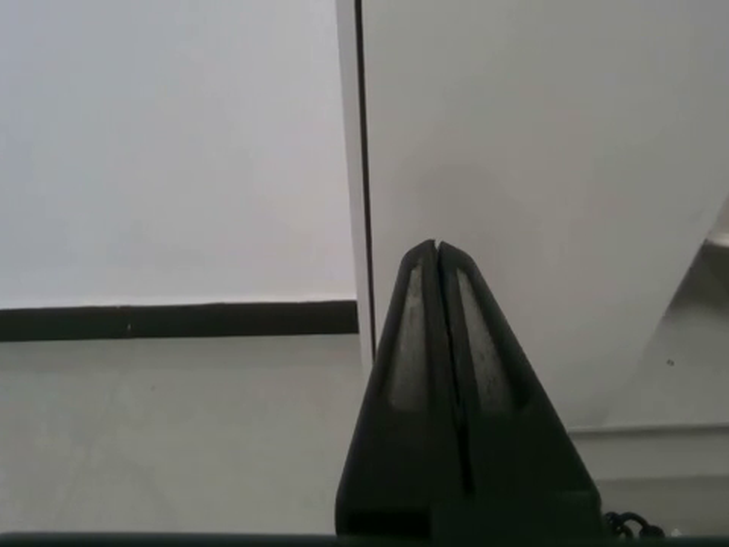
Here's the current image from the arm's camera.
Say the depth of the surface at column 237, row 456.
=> 61.3cm
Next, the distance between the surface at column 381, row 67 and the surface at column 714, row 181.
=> 20.4cm
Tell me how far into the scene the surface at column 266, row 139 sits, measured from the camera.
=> 54.5cm
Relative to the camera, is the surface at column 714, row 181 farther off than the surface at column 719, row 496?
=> no
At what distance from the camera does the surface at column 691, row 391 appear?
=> 49.6cm
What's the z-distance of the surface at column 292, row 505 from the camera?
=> 56.8cm
